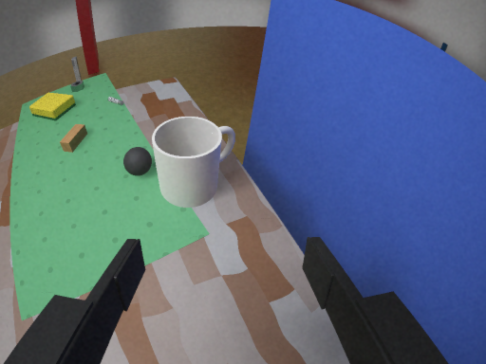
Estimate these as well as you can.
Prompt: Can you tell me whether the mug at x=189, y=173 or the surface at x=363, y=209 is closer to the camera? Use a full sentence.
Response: When the mug at x=189, y=173 and the surface at x=363, y=209 are compared by distance to the camera, the closer is the mug at x=189, y=173.

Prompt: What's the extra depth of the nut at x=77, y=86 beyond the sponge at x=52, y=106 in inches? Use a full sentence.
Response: Along the optical axis, the nut at x=77, y=86 is offset behind the sponge at x=52, y=106 by 3.5 inches.

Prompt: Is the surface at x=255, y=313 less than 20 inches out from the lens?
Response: yes

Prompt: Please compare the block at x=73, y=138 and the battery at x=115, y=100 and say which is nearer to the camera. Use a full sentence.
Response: From the camera's viewpoint, the closer of the block at x=73, y=138 and the battery at x=115, y=100 is the block.

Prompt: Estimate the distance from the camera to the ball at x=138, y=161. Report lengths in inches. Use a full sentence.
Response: The distance from the camera to the ball at x=138, y=161 is 11.8 inches.

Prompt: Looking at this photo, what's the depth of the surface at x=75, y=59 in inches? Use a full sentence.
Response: The z-distance from the camera to the surface at x=75, y=59 is 47.5 inches.

